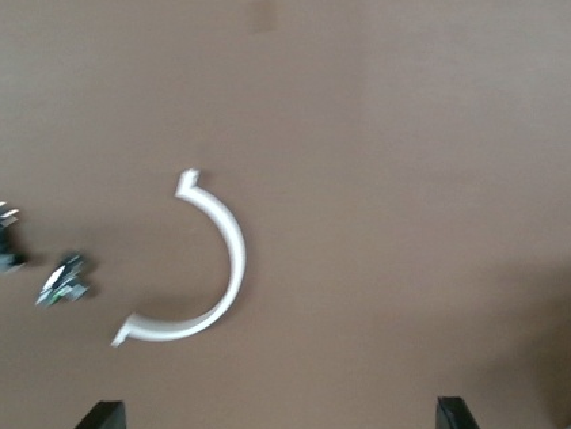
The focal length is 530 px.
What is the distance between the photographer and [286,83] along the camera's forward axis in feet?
1.726

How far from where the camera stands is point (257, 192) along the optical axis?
54.4 centimetres

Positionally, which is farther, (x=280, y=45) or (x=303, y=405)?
(x=303, y=405)

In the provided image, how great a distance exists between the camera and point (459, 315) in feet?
1.856

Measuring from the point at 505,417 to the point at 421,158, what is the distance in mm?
315

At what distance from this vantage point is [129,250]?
555 mm

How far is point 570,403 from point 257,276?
15.31 inches

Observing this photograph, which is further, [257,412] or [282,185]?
[257,412]

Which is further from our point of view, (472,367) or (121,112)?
(472,367)

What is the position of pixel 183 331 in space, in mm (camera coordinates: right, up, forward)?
(-106, -123, 561)

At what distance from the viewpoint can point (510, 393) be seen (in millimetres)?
581

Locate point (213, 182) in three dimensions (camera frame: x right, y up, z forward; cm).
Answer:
(-7.3, 3.3, 54.3)

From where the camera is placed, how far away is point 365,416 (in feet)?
1.921

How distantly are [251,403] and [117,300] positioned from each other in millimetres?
184

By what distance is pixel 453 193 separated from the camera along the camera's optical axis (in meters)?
0.544

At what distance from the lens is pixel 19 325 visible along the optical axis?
569 millimetres

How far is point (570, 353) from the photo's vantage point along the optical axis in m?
0.573

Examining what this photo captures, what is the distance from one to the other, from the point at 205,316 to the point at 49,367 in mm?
178

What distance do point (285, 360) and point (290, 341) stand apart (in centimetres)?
2.3

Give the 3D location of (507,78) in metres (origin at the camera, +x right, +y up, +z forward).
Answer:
(0.228, 0.140, 0.524)

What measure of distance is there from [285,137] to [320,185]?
0.060 m
